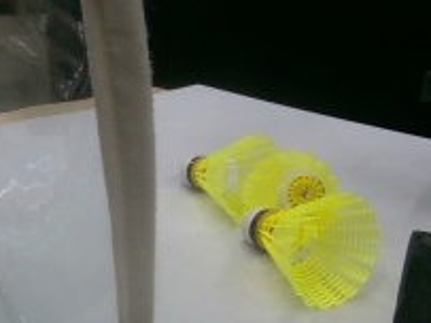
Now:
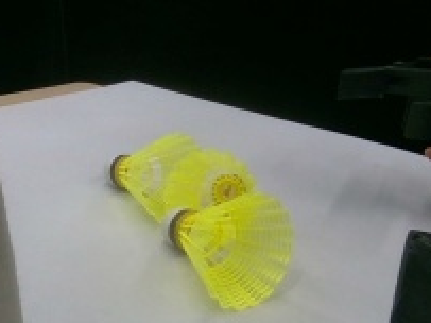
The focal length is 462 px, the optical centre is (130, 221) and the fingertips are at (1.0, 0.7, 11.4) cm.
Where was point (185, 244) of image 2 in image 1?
[267, 242]
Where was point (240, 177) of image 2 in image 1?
[320, 179]
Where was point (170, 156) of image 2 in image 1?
[248, 157]
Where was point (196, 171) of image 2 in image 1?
[274, 172]
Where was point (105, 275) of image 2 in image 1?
[188, 270]
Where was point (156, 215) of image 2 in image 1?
[234, 215]
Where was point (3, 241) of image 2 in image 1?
[150, 223]
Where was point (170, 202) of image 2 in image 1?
[248, 203]
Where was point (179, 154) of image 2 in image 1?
[257, 155]
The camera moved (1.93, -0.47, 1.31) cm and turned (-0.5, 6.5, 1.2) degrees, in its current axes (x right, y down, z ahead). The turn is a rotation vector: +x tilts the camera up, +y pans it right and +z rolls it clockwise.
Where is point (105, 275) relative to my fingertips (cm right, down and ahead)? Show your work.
Match in image 1: (188, 270)
Lens distortion: small
With the camera's turn undone = (188, 270) rotated by (0.5, -6.5, -1.2) degrees = (136, 265)
Disparity in x = 136 - 105 = 31 px
Pixels from centre = 136 - 130 = 6 px
Depth = (focal length · move right - pixels from centre · move ahead) / disparity = (462 · 1.93 - 6 · 1.31) / 31 = (891.66 - 7.86) / 31 = 883.8 / 31 = 28.5 cm
Right of the camera = (x - centre x) · depth / focal length = (105 - 130) · 28.5 / 462 = -1.5 cm
Down from the camera = (y - centre y) · depth / focal length = (275 - 221) · 28.5 / 462 = 3.3 cm
Offset = (right, down, depth) - fingertips = (-1.5, 3.3, 28.5) - (1.0, 0.7, 11.4) = (-2.5, 2.6, 17.1) cm
If I closed now, would that point be between the fingertips? no
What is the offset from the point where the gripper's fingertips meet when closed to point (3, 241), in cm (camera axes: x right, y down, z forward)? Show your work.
Match in image 1: (150, 223)
Lens distortion: small
With the camera's turn undone = (150, 223) rotated by (0.5, -6.5, -1.2) degrees = (98, 219)
Disparity in x = 98 - 3 = 95 px
Pixels from centre = 98 - 130 = -32 px
Depth = (focal length · move right - pixels from centre · move ahead) / disparity = (462 · 1.93 - (-32) · 1.31) / 95 = (891.66 - (-41.92)) / 95 = 933.58 / 95 = 9.8 cm
Right of the camera = (x - centre x) · depth / focal length = (3 - 130) · 9.8 / 462 = -2.7 cm
Down from the camera = (y - centre y) · depth / focal length = (241 - 221) · 9.8 / 462 = 0.4 cm
Offset = (right, down, depth) - fingertips = (-2.7, 0.4, 9.8) - (1.0, 0.7, 11.4) = (-3.7, -0.3, -1.6) cm
If I closed now, would that point be between the fingertips? maybe
